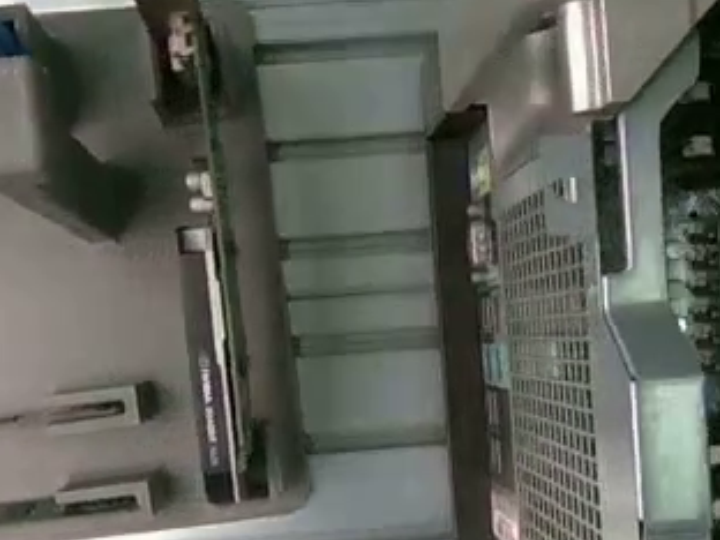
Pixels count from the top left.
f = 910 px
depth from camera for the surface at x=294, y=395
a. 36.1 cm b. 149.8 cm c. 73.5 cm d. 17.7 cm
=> a.
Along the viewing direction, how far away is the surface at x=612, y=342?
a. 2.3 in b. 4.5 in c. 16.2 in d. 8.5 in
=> d.
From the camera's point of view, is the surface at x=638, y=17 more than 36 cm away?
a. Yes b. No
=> b.
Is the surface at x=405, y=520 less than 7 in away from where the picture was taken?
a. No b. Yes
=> a.
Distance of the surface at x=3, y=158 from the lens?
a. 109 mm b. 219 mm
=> b.
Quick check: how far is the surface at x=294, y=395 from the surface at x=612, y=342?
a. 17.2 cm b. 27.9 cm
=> a.
